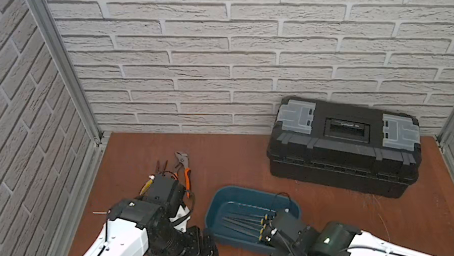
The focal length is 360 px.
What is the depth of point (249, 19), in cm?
96.1
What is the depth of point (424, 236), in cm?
101.4
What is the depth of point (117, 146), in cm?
120.7
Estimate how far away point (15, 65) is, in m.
0.845
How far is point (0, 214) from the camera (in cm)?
79.6
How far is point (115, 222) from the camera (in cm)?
55.8
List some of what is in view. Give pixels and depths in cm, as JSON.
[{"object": "black plastic toolbox", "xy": [352, 148], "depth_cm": 97.2}]
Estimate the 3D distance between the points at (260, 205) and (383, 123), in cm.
41.4
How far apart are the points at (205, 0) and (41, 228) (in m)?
0.728
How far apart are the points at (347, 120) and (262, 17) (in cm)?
36.0
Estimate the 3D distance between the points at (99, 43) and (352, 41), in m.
0.701
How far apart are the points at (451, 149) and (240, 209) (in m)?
0.773
